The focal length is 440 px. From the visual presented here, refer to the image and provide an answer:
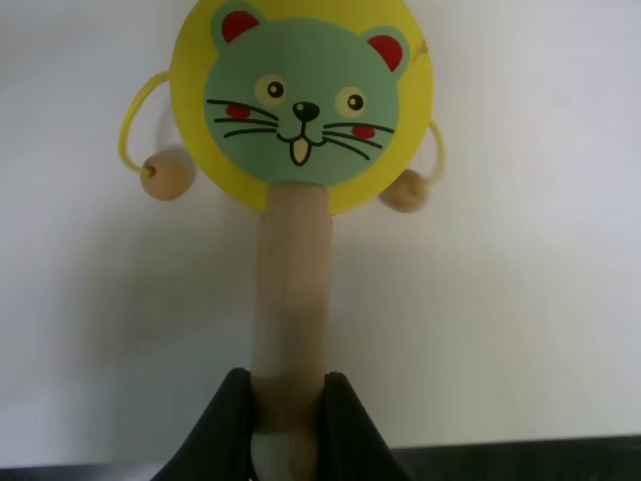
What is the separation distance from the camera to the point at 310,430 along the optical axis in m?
0.082

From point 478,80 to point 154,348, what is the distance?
0.120m

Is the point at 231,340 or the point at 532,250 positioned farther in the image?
the point at 532,250

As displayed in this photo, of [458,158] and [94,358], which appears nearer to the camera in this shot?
[94,358]

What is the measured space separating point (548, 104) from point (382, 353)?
93 mm

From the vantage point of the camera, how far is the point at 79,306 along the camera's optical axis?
0.334ft

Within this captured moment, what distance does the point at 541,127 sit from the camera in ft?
0.456

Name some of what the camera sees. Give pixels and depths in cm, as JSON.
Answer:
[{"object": "rattle drum", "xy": [302, 114], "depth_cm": 8.5}]

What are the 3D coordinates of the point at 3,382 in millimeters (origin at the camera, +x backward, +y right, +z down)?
(-96, -74, 33)

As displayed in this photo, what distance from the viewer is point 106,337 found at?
0.102 m

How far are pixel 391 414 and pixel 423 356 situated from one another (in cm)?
1.8

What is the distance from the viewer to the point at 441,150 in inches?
5.14

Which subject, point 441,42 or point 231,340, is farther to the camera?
point 441,42

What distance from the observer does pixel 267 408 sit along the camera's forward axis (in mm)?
81

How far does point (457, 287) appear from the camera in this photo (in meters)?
0.125

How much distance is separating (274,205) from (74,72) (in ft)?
0.227

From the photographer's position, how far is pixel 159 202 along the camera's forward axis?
11.0 centimetres

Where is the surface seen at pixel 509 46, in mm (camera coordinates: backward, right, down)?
(-141, 58, -60)
